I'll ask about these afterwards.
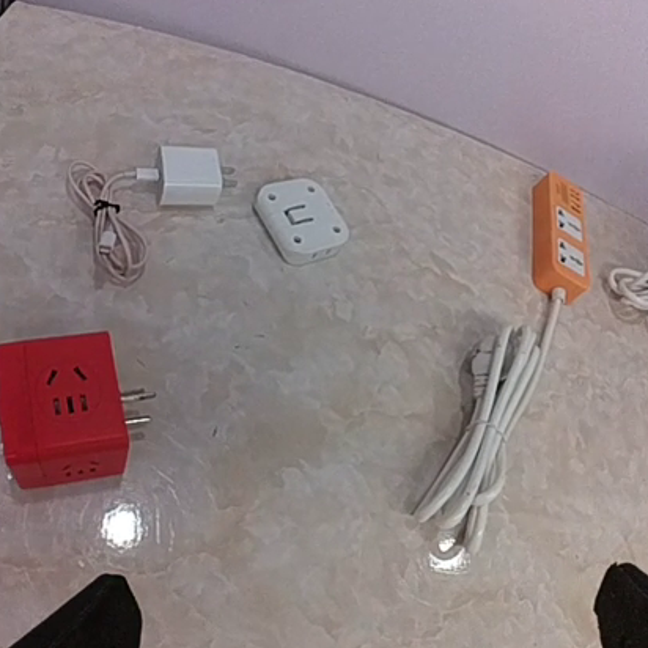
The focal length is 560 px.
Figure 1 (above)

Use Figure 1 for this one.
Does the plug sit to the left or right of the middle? left
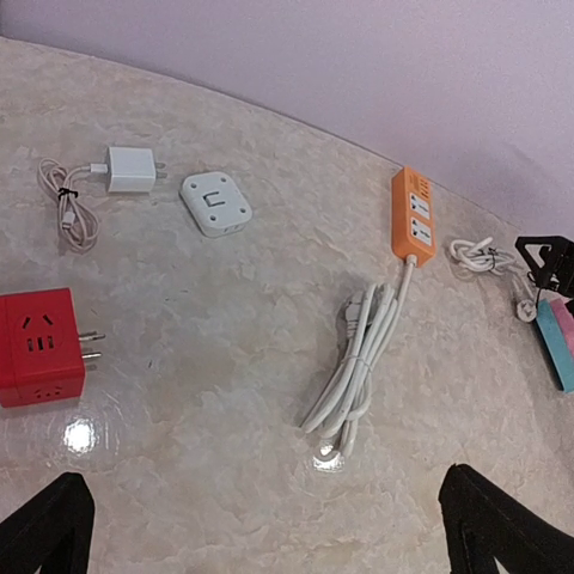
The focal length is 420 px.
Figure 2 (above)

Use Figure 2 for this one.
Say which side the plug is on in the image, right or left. left
